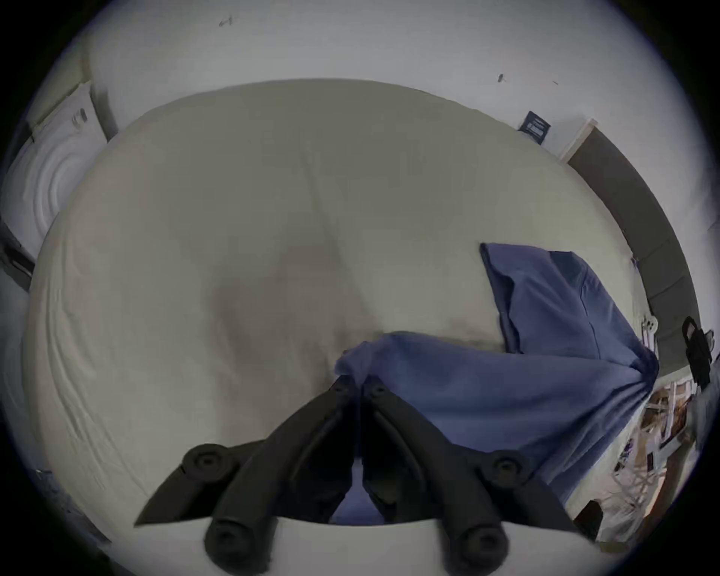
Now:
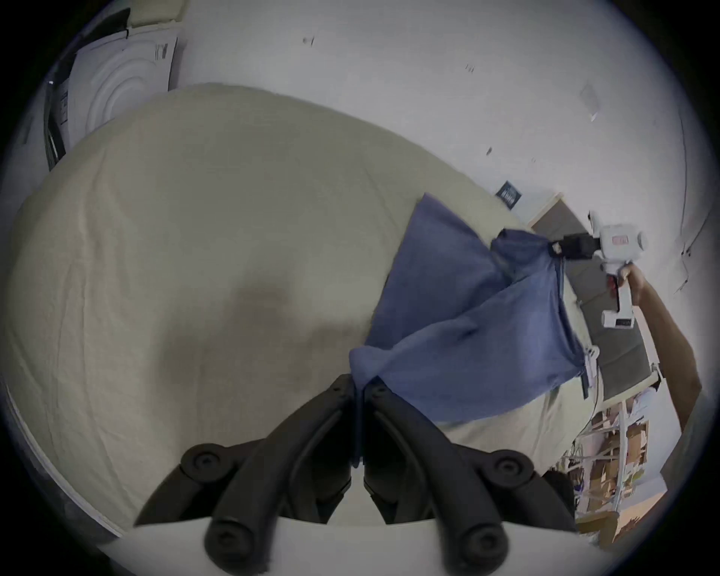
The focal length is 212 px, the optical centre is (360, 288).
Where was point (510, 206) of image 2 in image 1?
[539, 140]
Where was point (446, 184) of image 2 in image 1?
[458, 137]
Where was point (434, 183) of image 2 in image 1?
[441, 143]
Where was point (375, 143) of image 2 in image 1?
[337, 106]
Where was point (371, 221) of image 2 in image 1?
[309, 322]
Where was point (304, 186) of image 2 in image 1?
[190, 283]
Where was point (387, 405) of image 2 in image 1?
on the gripper
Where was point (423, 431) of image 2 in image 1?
on the gripper
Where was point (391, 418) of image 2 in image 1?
on the gripper
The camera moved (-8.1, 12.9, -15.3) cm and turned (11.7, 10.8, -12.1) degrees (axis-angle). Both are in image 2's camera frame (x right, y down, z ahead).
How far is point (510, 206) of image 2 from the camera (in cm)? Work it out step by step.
In image 1: (539, 140)
Lens distortion: too large to triangulate
Depth ≈ 105.1 cm
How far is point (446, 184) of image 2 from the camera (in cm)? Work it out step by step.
In image 1: (458, 137)
Lens distortion: too large to triangulate
Depth ≈ 55.8 cm
